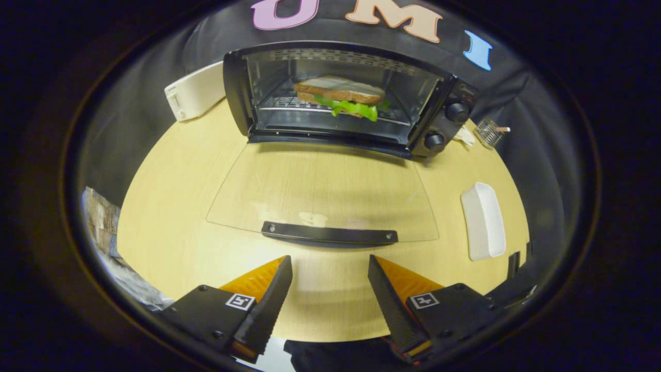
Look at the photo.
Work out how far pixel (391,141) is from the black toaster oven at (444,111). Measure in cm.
10.5
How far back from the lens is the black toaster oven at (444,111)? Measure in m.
0.175
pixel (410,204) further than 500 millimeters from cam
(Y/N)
N
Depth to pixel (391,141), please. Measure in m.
0.251
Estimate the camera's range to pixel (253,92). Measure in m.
0.177
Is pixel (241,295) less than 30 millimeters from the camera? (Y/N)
N
